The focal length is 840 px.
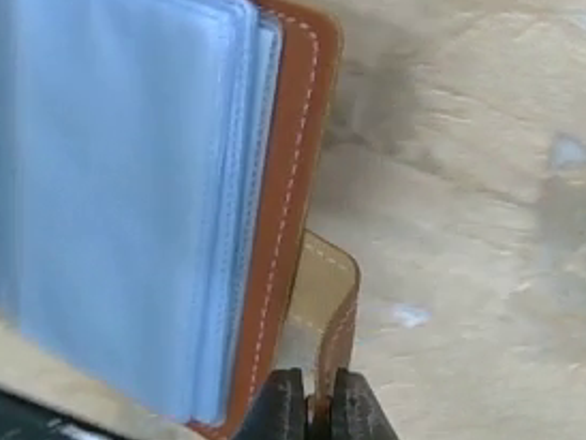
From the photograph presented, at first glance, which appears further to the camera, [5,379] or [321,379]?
[5,379]

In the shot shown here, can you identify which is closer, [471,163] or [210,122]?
[210,122]

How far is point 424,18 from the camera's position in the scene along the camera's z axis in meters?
0.174

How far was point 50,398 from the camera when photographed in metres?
0.234

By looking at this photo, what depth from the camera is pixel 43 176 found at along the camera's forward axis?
188mm

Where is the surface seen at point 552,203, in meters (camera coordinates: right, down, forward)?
(0.057, -0.003, 0.185)

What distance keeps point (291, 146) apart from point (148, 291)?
0.157ft

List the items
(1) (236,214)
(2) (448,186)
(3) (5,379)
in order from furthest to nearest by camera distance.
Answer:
1. (3) (5,379)
2. (2) (448,186)
3. (1) (236,214)

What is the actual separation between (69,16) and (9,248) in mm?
61

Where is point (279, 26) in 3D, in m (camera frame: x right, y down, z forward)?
(-0.002, -0.034, 0.154)

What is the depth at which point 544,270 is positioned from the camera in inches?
7.53

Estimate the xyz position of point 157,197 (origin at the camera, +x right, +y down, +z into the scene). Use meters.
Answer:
(-0.027, -0.004, 0.173)

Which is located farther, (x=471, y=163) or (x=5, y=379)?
(x=5, y=379)

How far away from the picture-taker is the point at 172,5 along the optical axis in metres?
0.158

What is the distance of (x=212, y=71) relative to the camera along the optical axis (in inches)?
6.16

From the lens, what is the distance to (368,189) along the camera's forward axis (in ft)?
0.627

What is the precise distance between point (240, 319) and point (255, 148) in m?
0.036

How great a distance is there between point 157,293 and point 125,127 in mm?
35

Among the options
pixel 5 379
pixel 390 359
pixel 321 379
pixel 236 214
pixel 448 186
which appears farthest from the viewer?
pixel 5 379

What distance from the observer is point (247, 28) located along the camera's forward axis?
0.153 metres

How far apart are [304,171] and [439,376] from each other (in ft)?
0.249

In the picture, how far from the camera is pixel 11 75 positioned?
18.4 centimetres

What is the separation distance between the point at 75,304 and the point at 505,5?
115mm
